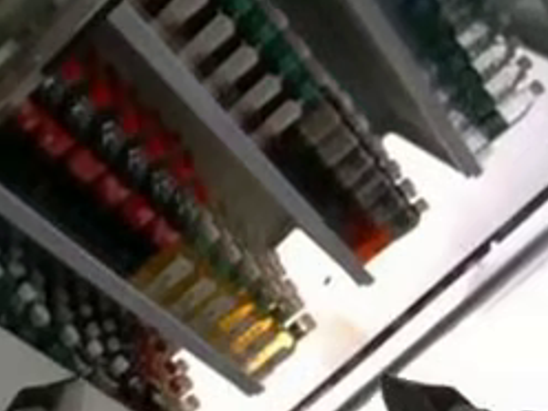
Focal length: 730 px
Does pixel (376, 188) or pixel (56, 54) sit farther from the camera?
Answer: pixel (376, 188)
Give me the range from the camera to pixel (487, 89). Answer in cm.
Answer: 158 cm
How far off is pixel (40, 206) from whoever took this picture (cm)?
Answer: 123 cm
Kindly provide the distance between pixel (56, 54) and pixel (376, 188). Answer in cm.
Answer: 79 cm
